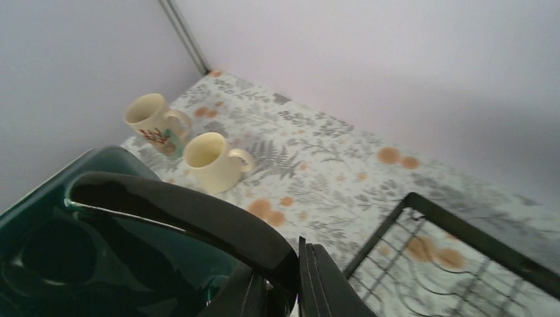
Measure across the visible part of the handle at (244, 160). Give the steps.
Actual size ~ 5.9 cm
Endpoints: (234, 148), (252, 170)
Apparent size = sqrt((252 - 234)**2 + (170 - 148)**2) = 28 px
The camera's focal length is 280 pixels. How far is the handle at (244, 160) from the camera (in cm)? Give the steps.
Depth = focal length * actual size / apparent size = 280 * 5.9 / 28 = 59.0 cm
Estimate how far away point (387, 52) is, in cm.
41.1
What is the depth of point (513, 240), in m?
0.40
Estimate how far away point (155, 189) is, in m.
0.08
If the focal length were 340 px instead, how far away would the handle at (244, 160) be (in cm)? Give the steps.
Depth = focal length * actual size / apparent size = 340 * 5.9 / 28 = 71.6 cm
